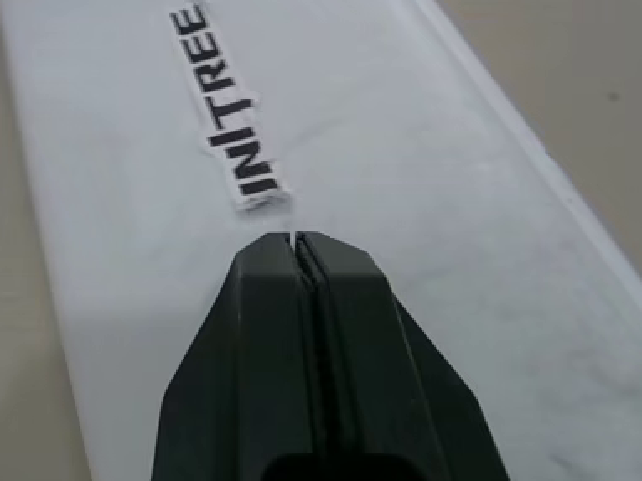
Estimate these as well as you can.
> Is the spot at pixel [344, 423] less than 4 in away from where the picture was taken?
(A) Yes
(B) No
A
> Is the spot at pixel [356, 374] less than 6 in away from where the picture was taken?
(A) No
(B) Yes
B
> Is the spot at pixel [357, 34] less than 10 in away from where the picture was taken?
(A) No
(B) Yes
B
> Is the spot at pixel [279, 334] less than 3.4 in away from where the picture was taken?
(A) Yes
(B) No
A
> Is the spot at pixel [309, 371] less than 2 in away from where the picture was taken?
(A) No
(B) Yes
A
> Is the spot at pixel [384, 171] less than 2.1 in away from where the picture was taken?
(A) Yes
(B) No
B
